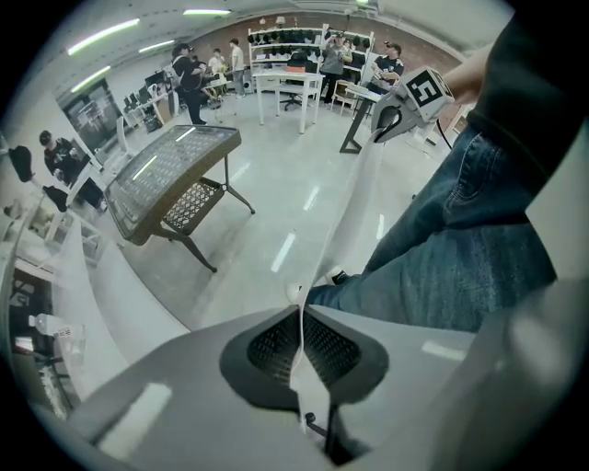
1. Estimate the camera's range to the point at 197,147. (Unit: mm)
~474 mm
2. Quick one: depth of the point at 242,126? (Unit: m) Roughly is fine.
~1.71 m
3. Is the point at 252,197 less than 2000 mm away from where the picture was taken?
yes
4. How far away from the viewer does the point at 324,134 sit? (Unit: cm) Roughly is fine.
~169 cm
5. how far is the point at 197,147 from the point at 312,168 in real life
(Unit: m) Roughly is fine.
~1.12 m
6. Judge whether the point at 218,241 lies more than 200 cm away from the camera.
no
